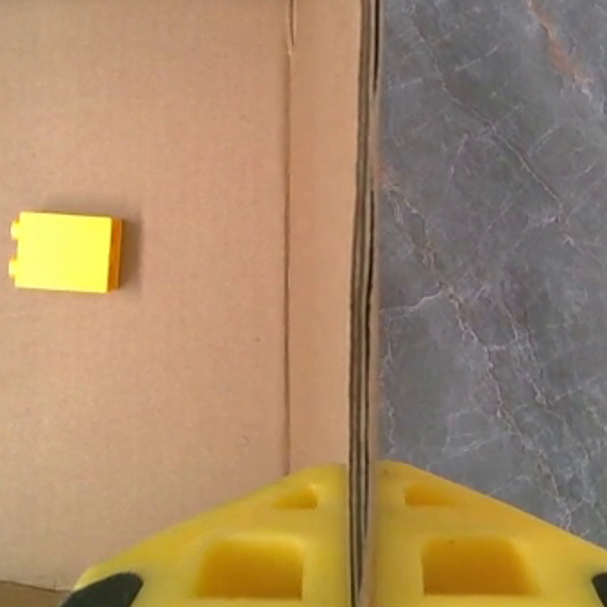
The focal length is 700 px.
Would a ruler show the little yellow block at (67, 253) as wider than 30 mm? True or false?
True.
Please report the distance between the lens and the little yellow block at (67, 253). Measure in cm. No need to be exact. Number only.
29
